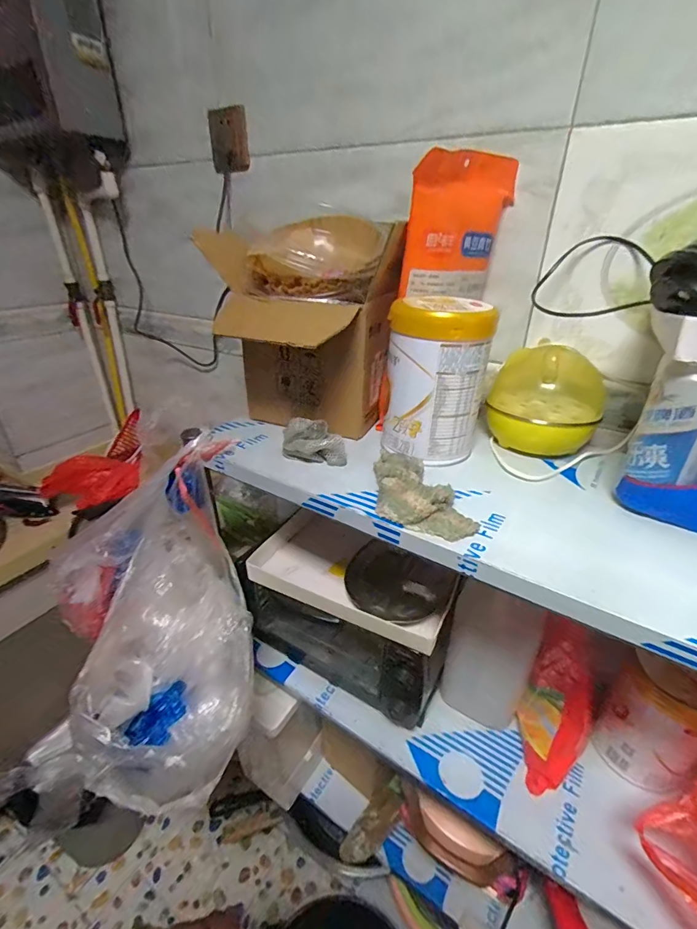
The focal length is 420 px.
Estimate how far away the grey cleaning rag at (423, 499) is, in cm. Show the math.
Endpoints: (377, 490), (479, 524)
True size ≈ 12.0 cm
Apparent size = √((479 - 377)² + (524 - 490)²) = 108 px
Depth = focal length × true size / apparent size = 420 × 12.0 / 108 = 46.7 cm
